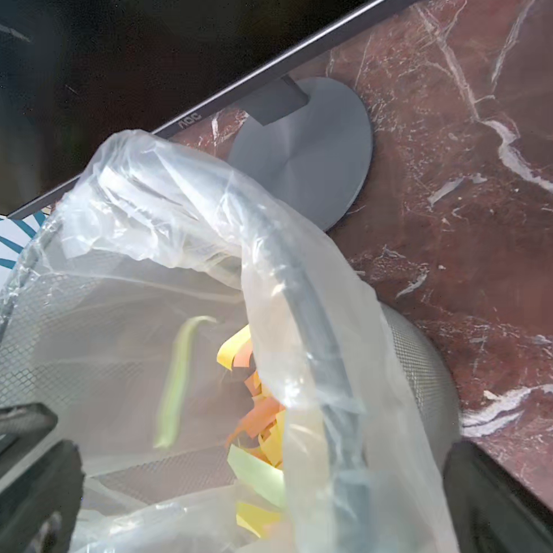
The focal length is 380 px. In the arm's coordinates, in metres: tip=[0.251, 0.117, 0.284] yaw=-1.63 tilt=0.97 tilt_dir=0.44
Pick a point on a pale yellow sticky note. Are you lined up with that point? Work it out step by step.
Pale yellow sticky note: at (253, 518)
Going straight down, the gripper lands at: (458, 413)
Error right in the image ≈ -0.105 m
Error up in the image ≈ -0.056 m
Image right, in the arm's axes = (cos(yaw), sin(yaw)) = (cos(-1.63), sin(-1.63)) = (-0.059, -0.998)
Image up, in the arm's axes = (-sin(yaw), cos(yaw)) = (0.998, -0.059)
Move = error right * image right + error up * image up = -0.105 * (-0.059, -0.998) + (-0.056) * (0.998, -0.059) = (-0.050, 0.108) m
Target = tip + move = (0.251, 0.117) + (-0.050, 0.108) = (0.201, 0.225) m
Distance to move = sqrt((-0.050)^2 + 0.108^2) = 0.119 m
Lined up (within 0.02 m)? 0.119 >= 0.02, so no
